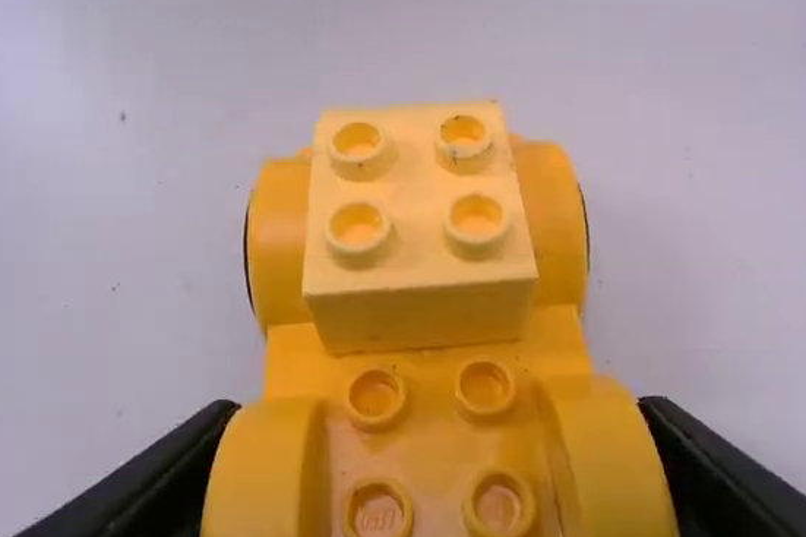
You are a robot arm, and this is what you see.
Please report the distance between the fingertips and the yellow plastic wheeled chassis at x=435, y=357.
18 mm

